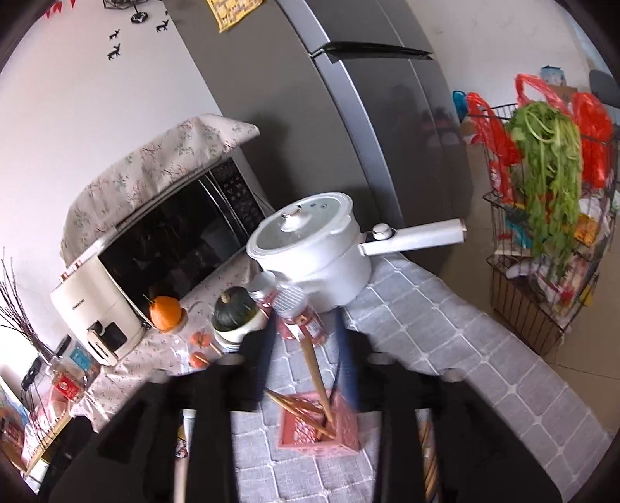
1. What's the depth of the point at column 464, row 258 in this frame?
about 31in
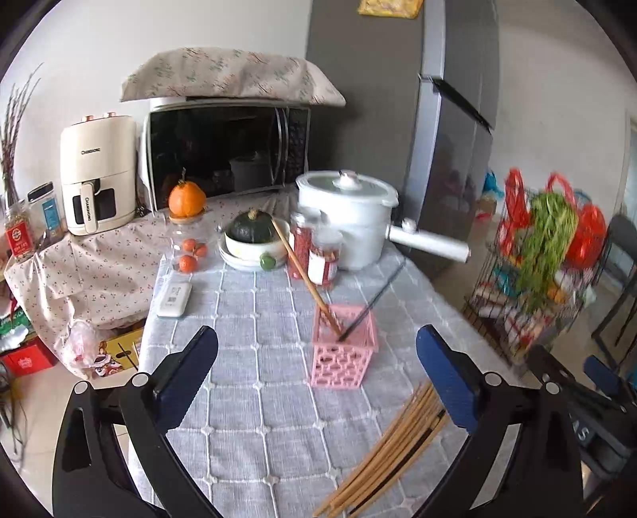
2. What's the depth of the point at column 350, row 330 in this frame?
about 12in
